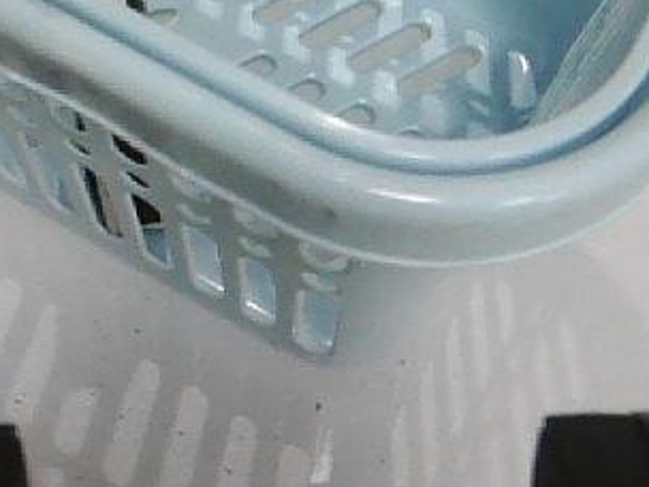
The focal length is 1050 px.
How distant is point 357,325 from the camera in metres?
0.302

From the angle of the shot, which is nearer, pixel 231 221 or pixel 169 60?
pixel 169 60

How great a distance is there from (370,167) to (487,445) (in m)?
0.199

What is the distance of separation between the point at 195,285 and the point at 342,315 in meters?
0.067

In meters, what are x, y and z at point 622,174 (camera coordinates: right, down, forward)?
(0.052, -0.012, 0.188)

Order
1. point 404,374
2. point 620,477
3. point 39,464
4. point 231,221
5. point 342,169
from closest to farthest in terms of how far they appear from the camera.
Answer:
1. point 620,477
2. point 342,169
3. point 231,221
4. point 39,464
5. point 404,374

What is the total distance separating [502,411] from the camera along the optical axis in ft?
1.187

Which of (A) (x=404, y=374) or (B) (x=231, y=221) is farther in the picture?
(A) (x=404, y=374)

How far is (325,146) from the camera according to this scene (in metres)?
0.182

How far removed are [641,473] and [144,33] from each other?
0.398 feet

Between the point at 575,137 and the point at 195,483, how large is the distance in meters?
0.199

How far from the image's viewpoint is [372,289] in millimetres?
268

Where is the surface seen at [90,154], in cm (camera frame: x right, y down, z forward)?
(-6.5, -2.5, 28.8)

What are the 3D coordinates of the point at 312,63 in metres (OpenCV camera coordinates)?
(-0.005, -0.071, 0.411)

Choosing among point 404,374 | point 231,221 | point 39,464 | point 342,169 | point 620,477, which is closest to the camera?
point 620,477

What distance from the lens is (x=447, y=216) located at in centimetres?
18.0

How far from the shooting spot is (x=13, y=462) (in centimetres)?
10.4

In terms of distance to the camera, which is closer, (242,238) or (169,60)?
(169,60)

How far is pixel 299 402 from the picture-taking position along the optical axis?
0.355 metres

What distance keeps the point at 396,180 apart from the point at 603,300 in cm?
22.4

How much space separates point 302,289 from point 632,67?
4.63 inches

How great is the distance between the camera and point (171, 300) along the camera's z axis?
366 millimetres

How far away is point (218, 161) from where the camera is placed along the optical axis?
187mm
